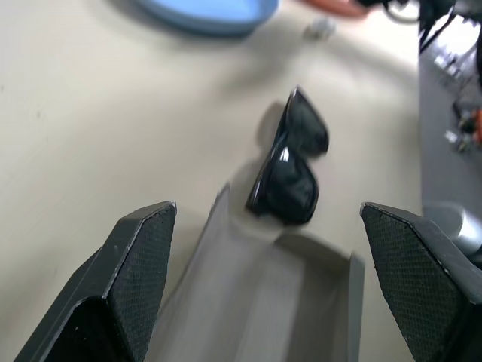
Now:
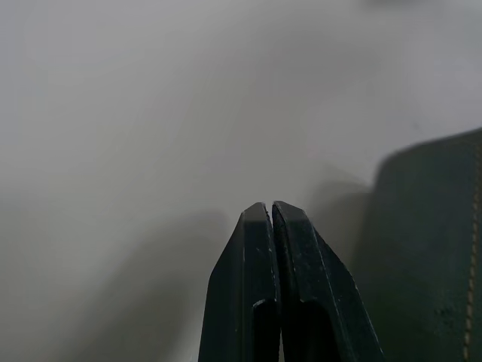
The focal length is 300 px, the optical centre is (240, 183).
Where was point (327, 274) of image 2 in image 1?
on the gripper
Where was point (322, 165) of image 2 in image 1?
hidden
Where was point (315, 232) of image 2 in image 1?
on the gripper
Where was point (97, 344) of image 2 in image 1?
out of view
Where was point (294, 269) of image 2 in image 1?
on the gripper
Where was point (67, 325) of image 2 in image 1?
out of view
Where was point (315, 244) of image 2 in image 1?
on the gripper
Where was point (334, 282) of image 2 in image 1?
on the gripper
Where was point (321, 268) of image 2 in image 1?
on the gripper
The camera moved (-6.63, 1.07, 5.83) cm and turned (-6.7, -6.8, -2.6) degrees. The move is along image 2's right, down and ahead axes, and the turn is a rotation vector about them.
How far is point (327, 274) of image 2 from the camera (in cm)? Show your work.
Match in image 1: it moves with the camera, so can't triangulate
Depth by eye ≈ 6.4 cm
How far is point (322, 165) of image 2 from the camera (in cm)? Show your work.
Match in image 1: hidden, so can't triangulate
Depth by eye ≈ 14.3 cm
